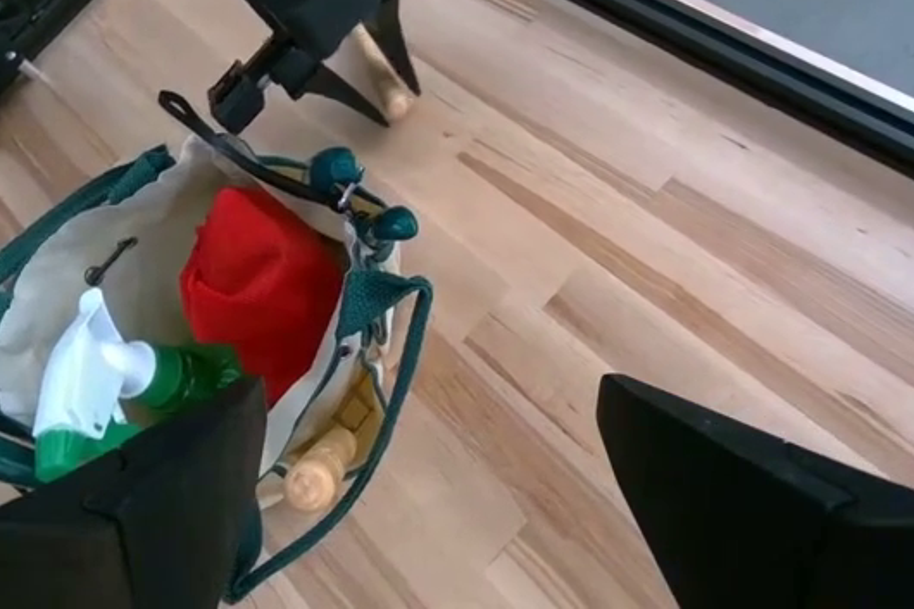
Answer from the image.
(1) Of the wooden handle near (316, 477) and the red knit near (262, 275), which do my fingertips lie closer to?
Solution: It would be the wooden handle.
(2) From the wrist camera view, is the bag near (112, 237) on the gripper's left side? (yes/no)
Solution: Yes.
(3) Robot, how far forward along the gripper's pointing direction is the bag near (112, 237) from your fingertips?
Solution: Roughly 18.1 cm ahead of the tips.
